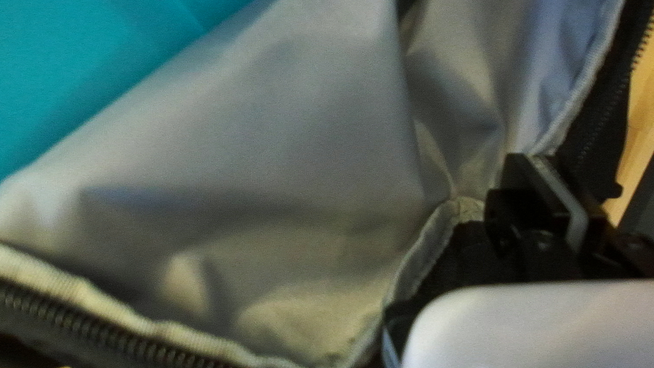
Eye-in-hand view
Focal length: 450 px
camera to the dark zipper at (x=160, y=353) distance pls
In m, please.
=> 0.119 m
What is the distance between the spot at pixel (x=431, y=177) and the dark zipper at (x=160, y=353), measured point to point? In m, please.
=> 0.112 m
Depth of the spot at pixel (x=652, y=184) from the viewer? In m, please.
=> 0.467 m
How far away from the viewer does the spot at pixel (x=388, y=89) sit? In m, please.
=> 0.158 m
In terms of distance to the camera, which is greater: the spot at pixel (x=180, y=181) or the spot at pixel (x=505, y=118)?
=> the spot at pixel (x=505, y=118)
